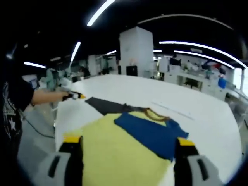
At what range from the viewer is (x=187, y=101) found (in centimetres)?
48.3

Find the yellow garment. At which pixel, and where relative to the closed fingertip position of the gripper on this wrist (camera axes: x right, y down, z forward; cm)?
[116,154], offset (-4.5, 11.0, 7.8)

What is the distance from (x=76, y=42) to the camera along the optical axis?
111.72 inches

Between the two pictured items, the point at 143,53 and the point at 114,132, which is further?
the point at 143,53

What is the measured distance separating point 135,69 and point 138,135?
2714 mm

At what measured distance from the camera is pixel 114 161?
0.603 feet

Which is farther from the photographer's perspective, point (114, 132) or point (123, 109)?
point (123, 109)

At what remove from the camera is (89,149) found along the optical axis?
216 millimetres

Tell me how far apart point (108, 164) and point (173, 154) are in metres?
0.194

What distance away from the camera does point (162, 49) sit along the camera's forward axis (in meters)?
5.028

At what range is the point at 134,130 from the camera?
0.299m

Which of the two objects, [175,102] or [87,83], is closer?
[175,102]

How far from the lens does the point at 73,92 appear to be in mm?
432

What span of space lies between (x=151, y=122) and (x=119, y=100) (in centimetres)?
28.4

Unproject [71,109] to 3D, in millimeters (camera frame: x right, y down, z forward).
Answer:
(-381, 62, 462)

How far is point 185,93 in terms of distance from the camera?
0.632m

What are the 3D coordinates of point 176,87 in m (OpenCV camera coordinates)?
(0.554, -0.147, 0.792)

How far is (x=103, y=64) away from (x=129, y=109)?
6.346 meters
